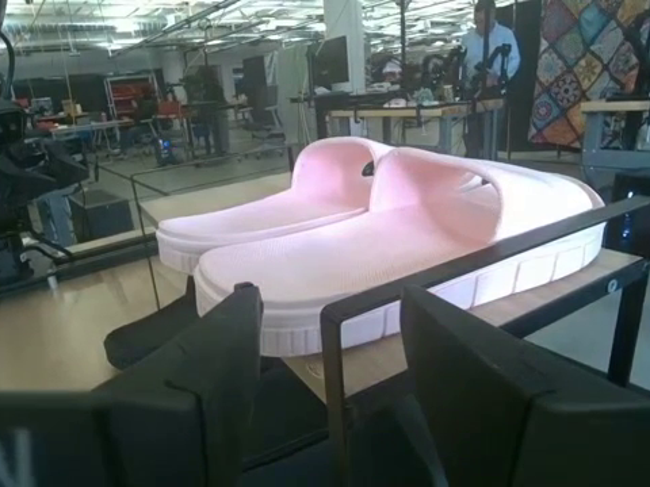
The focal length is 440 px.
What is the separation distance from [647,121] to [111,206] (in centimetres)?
287.7

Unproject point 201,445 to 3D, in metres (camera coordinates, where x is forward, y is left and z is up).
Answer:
(0.068, 0.019, -0.032)

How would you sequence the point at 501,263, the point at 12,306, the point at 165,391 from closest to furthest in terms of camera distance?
the point at 165,391
the point at 501,263
the point at 12,306

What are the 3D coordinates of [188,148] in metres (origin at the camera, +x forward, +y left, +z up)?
(4.363, 1.381, 0.966)

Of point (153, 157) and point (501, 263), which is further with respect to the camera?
point (153, 157)

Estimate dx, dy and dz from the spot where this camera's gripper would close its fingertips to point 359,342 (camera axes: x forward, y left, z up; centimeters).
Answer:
(6.0, -1.2, -2.0)

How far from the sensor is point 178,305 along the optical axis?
52.9 centimetres

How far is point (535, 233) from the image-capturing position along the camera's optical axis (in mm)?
196

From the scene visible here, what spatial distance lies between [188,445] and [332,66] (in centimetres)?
374.4

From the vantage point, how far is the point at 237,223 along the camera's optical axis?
265mm

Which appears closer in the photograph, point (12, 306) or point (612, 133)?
point (12, 306)

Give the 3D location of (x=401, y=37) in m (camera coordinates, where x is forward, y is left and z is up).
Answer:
(3.524, -0.593, 1.624)

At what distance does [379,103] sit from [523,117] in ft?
4.385

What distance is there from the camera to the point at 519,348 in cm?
7.9

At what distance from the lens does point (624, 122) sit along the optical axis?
2438mm

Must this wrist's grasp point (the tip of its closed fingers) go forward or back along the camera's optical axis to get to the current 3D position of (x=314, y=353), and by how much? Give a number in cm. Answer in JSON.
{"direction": "forward", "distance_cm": 5.7}

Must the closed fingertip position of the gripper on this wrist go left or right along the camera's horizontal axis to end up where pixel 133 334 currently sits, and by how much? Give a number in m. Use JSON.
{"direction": "left", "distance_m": 0.213}

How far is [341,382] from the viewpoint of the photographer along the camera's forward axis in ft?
0.486

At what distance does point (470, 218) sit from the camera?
0.217 m

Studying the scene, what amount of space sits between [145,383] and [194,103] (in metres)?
4.690

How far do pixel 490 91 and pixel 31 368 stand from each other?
3.117 m

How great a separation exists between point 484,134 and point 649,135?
0.905 metres

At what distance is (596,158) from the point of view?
8.324 ft

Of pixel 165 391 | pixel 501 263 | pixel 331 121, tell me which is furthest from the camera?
pixel 331 121

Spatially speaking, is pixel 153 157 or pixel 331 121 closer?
pixel 331 121

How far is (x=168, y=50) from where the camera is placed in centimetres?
422.3

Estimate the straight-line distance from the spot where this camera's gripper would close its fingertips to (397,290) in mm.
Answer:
54
